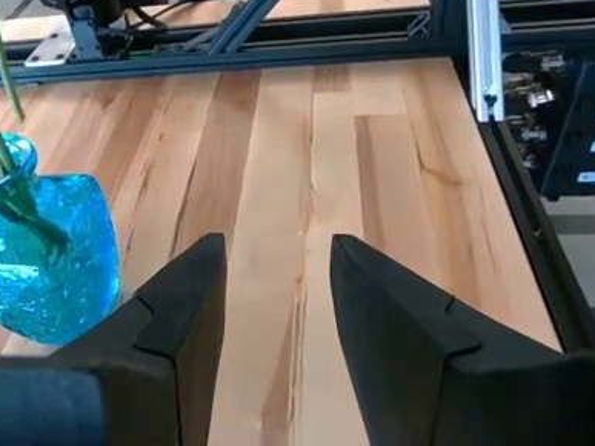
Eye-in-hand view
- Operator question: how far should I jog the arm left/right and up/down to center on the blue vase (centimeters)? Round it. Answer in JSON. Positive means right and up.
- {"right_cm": -11, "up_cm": -6}
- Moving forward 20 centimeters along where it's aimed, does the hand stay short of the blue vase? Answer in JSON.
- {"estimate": false}
